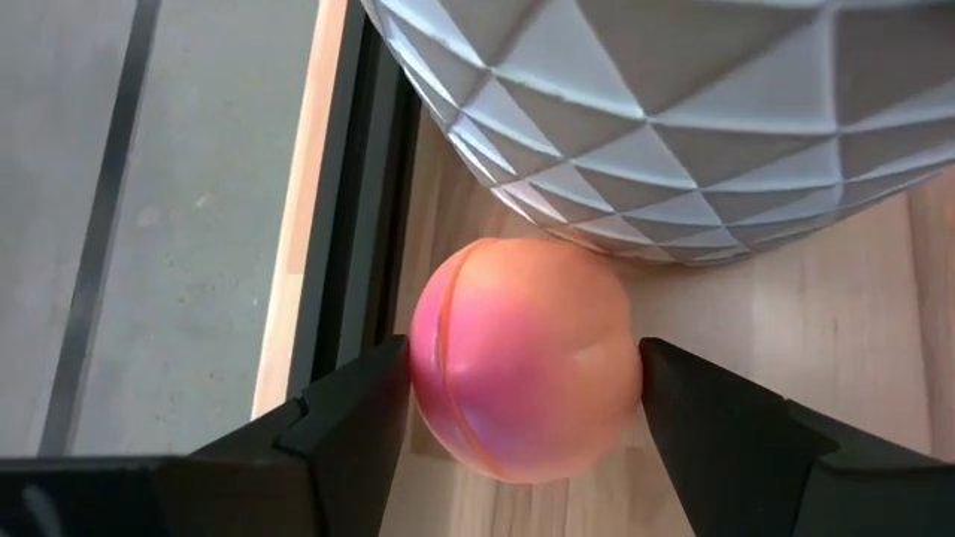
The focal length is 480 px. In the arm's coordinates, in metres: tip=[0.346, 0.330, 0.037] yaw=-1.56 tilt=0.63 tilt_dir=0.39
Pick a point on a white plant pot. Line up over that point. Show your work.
White plant pot: at (670, 120)
Where the gripper would land: (526, 357)
Offset right in the image ~ 0.028 m
Offset up in the image ~ 0.022 m
Image right, in the arm's axes = (cos(yaw), sin(yaw)) = (cos(-1.56), sin(-1.56)) = (0.011, -1.000)
Image up, in the arm's axes = (-sin(yaw), cos(yaw)) = (1.000, 0.011)
Move = offset right * image right + offset up * image up = 0.028 * (0.011, -1.000) + 0.022 * (1.000, 0.011) = (0.022, -0.028) m
Target = tip + move = (0.346, 0.330) + (0.022, -0.028) = (0.368, 0.302) m
Distance to move = sqrt(0.022**2 + (-0.028)**2) = 0.036 m
Lined up already (within 0.02 m)? 0.036 >= 0.02, so no
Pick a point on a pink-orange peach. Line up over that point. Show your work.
Pink-orange peach: at (521, 357)
Where the gripper would land: (526, 357)
Offset right in the image ~ 0.003 m
Offset up in the image ~ -0.001 m
Image right, in the arm's axes = (cos(yaw), sin(yaw)) = (cos(-1.56), sin(-1.56)) = (0.011, -1.000)
Image up, in the arm's axes = (-sin(yaw), cos(yaw)) = (1.000, 0.011)
Move = offset right * image right + offset up * image up = 0.003 * (0.011, -1.000) + (-0.001) * (1.000, 0.011) = (-0.001, -0.003) m
Target = tip + move = (0.346, 0.330) + (-0.001, -0.003) = (0.345, 0.327) m
Distance to move = sqrt((-0.001)**2 + (-0.003)**2) = 0.003 m
Lined up already (within 0.02 m)? 0.003 < 0.02, so yes
